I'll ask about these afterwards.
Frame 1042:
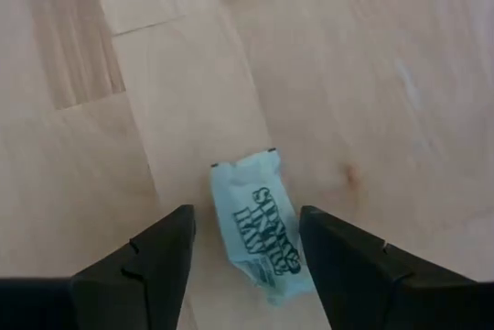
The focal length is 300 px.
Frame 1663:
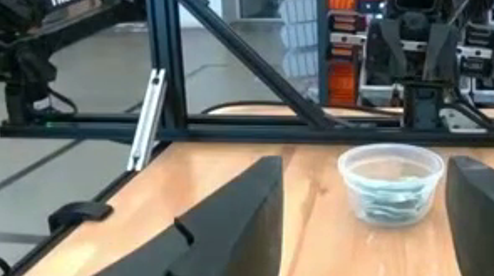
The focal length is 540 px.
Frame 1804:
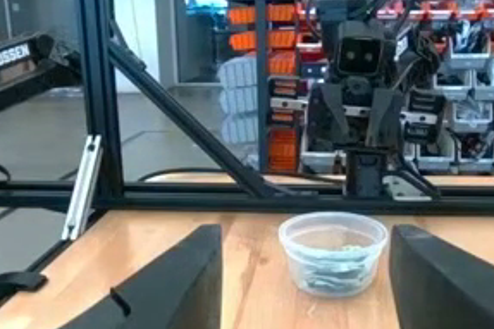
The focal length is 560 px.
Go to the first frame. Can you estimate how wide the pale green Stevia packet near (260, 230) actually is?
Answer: It's about 27 millimeters across.
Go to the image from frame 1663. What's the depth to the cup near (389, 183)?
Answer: 498 millimeters or so.
